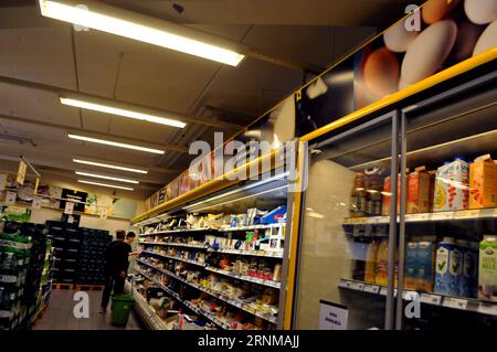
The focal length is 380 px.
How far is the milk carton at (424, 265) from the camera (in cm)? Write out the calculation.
Opposite edges: (427, 239), (424, 292)
Physical size ≈ 25.9 cm
Size in pixels = √((427 − 424)² + (292 − 239)²) = 53 px
Distance = focal length × physical size ÷ size in pixels = 380 × 25.9 ÷ 53 = 185.7 cm
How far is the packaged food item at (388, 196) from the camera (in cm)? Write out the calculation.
Opposite edges: (388, 175), (388, 215)
Physical size ≈ 22.7 cm
Size in pixels = 215 − 175 = 40 px
Distance = focal length × physical size ÷ size in pixels = 380 × 22.7 ÷ 40 = 215.7 cm
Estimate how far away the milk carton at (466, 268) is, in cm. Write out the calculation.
Opposite edges: (467, 240), (469, 297)
Physical size ≈ 25.8 cm
Size in pixels = √((469 − 467)² + (297 − 240)²) = 57 px
Distance = focal length × physical size ÷ size in pixels = 380 × 25.8 ÷ 57 = 172.0 cm
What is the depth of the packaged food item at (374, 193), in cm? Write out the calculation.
Opposite edges: (375, 172), (375, 215)
Physical size ≈ 26.7 cm
Size in pixels = 215 − 172 = 43 px
Distance = focal length × physical size ÷ size in pixels = 380 × 26.7 ÷ 43 = 236.0 cm
